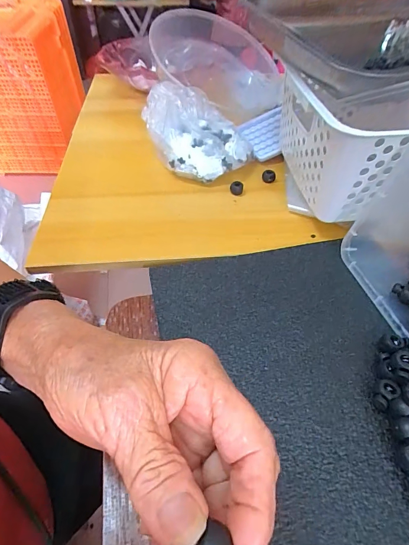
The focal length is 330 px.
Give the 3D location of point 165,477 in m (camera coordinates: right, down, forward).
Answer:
(-0.015, 0.077, 0.126)

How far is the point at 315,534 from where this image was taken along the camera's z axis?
191 mm

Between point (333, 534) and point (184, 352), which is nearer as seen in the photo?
point (184, 352)

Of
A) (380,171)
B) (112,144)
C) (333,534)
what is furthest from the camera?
(112,144)

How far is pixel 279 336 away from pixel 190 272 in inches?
4.15

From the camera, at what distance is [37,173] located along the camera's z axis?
142.8cm

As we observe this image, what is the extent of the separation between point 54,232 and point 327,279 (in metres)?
0.296

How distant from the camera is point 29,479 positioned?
28.8 cm

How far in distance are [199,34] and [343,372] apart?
0.664 m

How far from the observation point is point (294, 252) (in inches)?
13.96

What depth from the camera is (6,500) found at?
0.842 feet

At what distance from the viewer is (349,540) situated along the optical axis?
189mm

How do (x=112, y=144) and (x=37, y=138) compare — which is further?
(x=37, y=138)

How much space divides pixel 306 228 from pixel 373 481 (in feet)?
0.847

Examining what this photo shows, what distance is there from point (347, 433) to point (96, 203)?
35.2 centimetres

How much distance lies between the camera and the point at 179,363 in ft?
0.465

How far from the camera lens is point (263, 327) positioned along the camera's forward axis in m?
0.286

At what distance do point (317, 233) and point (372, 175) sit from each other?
8.9cm

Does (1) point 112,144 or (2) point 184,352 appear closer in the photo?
(2) point 184,352

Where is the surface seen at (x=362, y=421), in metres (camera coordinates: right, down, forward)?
(0.111, 0.105, 0.235)

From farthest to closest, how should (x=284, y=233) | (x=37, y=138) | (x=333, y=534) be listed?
(x=37, y=138)
(x=284, y=233)
(x=333, y=534)

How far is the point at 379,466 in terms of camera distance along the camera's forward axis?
216 mm

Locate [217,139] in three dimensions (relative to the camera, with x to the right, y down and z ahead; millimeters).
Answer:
(17, -176, 443)
